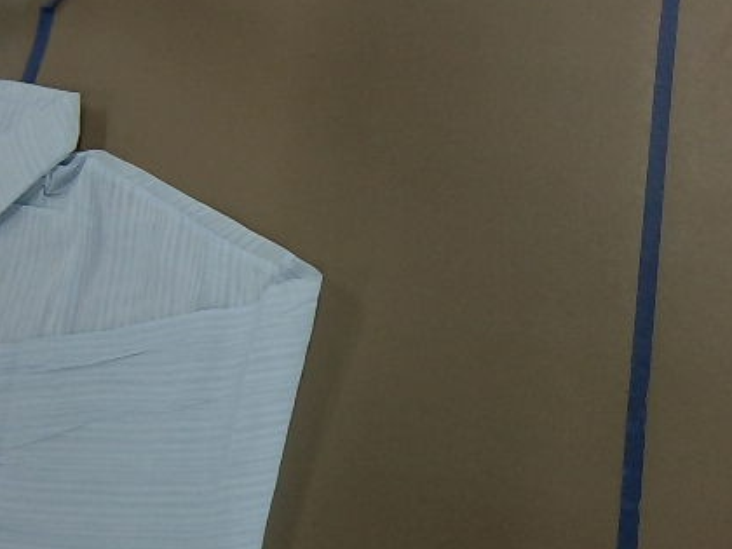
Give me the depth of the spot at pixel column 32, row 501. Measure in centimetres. Around 45.9 cm.
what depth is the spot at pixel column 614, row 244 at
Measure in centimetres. Approximately 43.4 cm.
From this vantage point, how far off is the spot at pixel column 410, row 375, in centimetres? Roughly 43.8 cm from the viewpoint.
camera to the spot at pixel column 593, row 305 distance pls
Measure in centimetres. The spot at pixel column 593, row 305 sits about 42.7 cm away.
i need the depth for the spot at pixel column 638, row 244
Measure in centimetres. The spot at pixel column 638, row 244 sits about 43.1 cm away.
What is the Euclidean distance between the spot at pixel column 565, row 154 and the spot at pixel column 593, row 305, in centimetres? That's roughly 9.1 cm.
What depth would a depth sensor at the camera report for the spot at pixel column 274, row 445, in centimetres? 43.1 cm or so.
